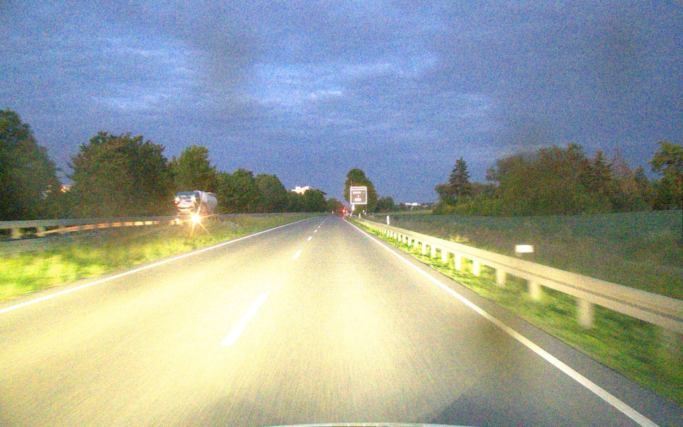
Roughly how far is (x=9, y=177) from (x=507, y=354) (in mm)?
49591

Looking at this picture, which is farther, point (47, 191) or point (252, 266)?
point (47, 191)

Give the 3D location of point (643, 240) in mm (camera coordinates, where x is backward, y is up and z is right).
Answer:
(-21210, -1067, 10943)

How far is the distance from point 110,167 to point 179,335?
159 feet

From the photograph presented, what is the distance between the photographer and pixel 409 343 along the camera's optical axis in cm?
674

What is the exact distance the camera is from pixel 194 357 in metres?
6.14

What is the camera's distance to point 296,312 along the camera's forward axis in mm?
8817

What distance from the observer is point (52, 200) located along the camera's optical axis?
51.7 metres

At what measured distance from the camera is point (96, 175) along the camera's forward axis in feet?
167

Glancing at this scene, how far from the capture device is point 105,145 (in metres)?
56.2

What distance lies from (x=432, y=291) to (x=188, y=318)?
4.87 m

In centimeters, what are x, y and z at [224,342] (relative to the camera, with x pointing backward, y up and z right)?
(-668, -147, -142)

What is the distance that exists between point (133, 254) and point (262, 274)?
5.68 m

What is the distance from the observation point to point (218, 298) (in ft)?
33.7

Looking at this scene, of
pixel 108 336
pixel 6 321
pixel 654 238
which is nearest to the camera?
pixel 108 336

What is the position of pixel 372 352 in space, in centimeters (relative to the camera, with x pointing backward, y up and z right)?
(-643, -152, 29)

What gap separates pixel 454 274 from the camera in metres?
14.6

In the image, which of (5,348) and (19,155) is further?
(19,155)

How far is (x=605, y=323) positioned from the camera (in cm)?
797

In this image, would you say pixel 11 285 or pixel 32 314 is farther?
pixel 11 285

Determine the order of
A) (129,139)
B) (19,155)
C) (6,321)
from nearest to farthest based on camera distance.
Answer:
(6,321) → (19,155) → (129,139)

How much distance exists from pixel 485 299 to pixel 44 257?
37.1 ft

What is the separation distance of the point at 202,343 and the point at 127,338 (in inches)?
37.9
